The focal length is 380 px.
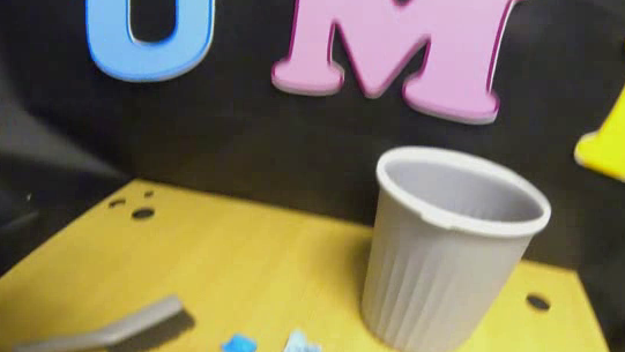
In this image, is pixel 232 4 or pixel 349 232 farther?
pixel 349 232

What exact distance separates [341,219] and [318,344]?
0.34 metres

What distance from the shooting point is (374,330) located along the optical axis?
0.48 m

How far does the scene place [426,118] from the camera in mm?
565

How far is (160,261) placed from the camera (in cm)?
61.4

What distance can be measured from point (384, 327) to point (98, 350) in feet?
1.34

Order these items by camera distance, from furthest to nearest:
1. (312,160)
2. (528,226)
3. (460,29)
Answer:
(312,160) → (460,29) → (528,226)

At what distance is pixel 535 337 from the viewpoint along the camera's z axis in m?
0.48

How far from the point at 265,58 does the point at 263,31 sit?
0.05 metres

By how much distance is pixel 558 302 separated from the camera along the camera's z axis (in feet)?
1.87

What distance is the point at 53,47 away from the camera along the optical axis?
0.62m

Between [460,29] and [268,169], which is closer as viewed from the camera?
[460,29]

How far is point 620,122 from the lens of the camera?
1.475 ft

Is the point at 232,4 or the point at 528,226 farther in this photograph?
the point at 232,4

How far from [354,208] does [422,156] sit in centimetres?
23.1

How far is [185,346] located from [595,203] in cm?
74.0

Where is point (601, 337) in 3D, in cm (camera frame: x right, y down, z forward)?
(54.6, 30.9, 46.9)

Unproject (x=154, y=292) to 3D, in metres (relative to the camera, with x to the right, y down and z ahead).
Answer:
(-0.262, 0.204, 0.534)

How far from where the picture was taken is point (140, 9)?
549mm

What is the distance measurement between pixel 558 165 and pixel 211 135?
63.1cm

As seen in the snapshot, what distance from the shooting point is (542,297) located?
584mm

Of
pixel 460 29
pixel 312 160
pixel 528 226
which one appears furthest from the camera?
pixel 312 160

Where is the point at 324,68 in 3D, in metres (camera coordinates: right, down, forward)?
(0.017, -0.197, 0.569)
